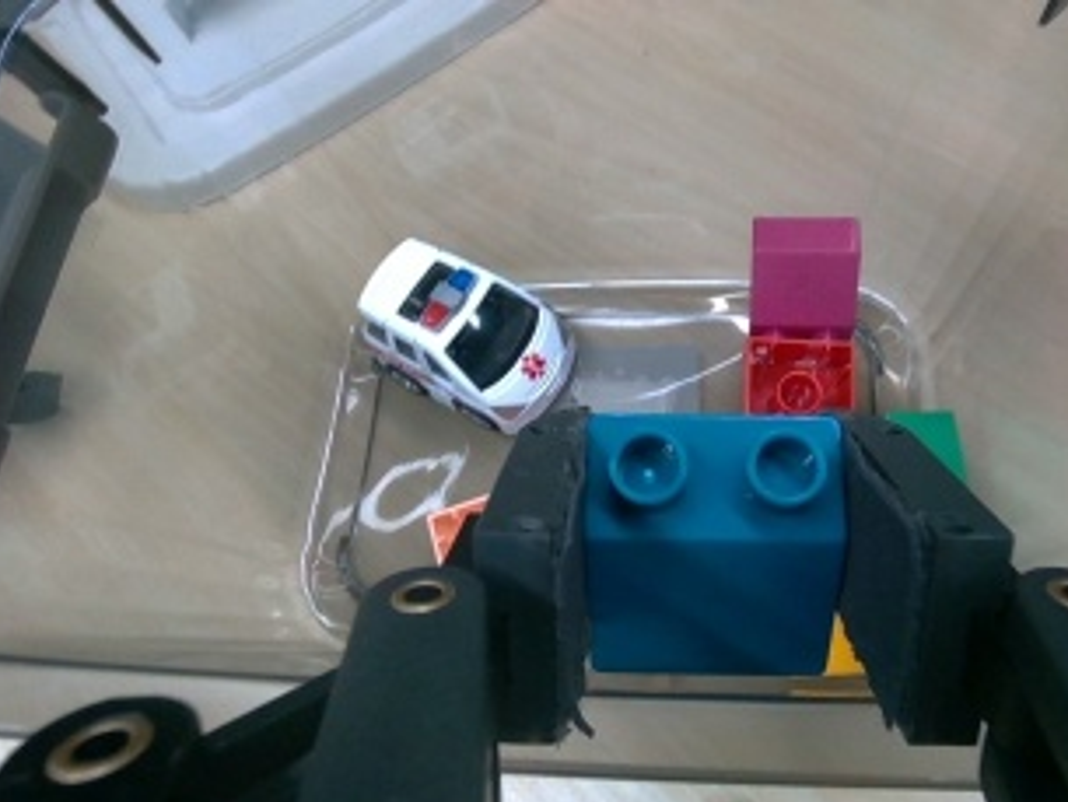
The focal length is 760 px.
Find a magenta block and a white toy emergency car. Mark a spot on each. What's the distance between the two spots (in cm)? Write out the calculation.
Magenta block: pixel (807, 250), depth ≈ 22.3 cm
White toy emergency car: pixel (467, 341), depth ≈ 22.3 cm
Offset across the image ≈ 10.3 cm
Depth offset = 22.3 - 22.3 = 0.0 cm
Total distance = √(offset across the image² + depth offset²) = √(10.3² + 0.0²) = 10.3 cm
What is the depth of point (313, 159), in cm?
30.1
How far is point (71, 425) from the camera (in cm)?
26.7
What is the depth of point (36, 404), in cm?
26.9
